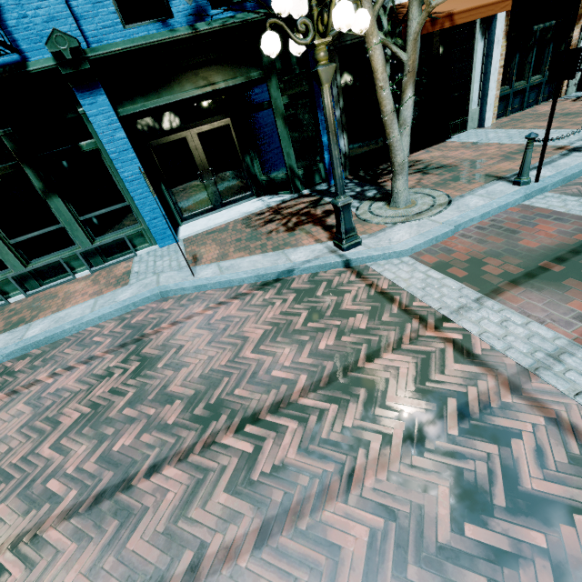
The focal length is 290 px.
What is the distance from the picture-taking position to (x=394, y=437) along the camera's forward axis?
8.23 feet

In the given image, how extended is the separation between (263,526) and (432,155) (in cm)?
962

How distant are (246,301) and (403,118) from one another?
4.31 metres

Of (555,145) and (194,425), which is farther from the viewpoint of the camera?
(555,145)

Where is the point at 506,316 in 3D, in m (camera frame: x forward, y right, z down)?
(3.26, 2.42, 0.29)

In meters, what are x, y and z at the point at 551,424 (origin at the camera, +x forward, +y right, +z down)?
(2.31, 2.07, 1.06)

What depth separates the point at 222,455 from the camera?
9.02 ft

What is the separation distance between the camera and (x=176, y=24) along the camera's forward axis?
19.5ft

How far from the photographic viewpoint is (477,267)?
160 inches

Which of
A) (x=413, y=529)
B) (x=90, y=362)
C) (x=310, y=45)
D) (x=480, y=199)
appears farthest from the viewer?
(x=480, y=199)

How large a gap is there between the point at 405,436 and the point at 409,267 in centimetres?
266

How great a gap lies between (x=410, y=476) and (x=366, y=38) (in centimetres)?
561

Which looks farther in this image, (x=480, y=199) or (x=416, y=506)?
(x=480, y=199)

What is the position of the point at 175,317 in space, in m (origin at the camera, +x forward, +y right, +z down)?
(4.90, -1.95, 0.45)

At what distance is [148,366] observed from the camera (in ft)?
13.3

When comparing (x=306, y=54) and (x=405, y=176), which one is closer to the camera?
(x=405, y=176)

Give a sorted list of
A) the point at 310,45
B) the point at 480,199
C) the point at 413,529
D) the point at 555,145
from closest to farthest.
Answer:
the point at 413,529 → the point at 310,45 → the point at 480,199 → the point at 555,145

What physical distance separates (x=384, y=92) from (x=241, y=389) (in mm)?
5030

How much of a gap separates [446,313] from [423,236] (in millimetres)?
1768

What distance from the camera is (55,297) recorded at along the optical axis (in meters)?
6.55

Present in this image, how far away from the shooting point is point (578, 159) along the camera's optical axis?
5.84m

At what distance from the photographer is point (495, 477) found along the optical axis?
2119mm

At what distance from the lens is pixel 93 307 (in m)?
5.62
